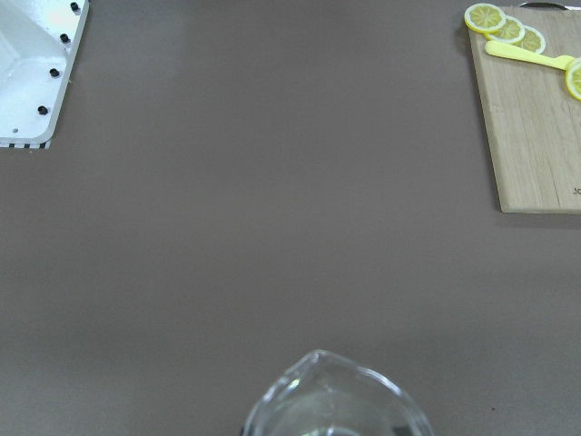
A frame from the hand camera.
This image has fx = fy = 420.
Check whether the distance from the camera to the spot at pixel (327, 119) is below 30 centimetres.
No.

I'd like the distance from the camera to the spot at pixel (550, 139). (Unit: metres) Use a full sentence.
Looking through the camera, the spot at pixel (550, 139) is about 0.541 metres away.

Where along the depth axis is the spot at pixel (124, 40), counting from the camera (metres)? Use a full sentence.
Measured from the camera, the spot at pixel (124, 40) is 0.608 metres away.

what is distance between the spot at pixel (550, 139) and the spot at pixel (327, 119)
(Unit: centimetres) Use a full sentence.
The Euclidean distance from the spot at pixel (550, 139) to the spot at pixel (327, 119) measures 28.9 centimetres.

